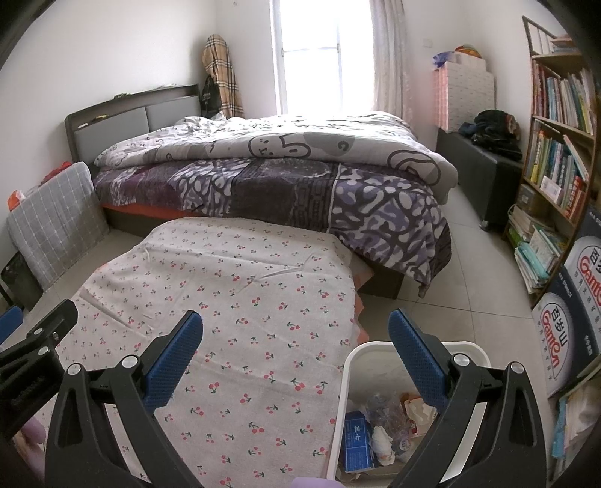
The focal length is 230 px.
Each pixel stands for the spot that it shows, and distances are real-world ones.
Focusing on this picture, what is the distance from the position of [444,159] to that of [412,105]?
6.045 ft

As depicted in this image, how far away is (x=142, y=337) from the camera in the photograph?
29.7cm

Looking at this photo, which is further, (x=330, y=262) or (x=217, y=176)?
(x=217, y=176)

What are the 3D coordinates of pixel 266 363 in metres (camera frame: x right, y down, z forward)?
(-0.038, 0.146, 0.270)

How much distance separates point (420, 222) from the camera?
44.9cm

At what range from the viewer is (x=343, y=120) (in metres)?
1.284

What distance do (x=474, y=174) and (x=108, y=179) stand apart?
6.809 ft

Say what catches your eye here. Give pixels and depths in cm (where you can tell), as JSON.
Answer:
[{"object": "trash", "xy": [381, 421], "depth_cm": 31.7}, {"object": "white bin", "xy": [353, 360], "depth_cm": 27.0}, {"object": "bookshelf", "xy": [556, 124]}, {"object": "bed", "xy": [263, 180], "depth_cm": 56.0}]

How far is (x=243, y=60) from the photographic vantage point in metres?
2.038

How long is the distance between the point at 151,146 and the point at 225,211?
123.0cm

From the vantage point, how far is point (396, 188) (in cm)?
47.6

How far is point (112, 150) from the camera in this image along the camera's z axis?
3.761 ft

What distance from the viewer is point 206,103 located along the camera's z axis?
78.57 inches

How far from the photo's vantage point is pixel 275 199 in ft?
1.814

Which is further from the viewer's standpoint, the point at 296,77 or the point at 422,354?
the point at 296,77

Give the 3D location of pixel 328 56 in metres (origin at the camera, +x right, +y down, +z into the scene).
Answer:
(0.357, -2.064, 1.835)

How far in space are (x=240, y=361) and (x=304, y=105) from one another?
269.8cm

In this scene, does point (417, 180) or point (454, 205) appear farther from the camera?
point (454, 205)
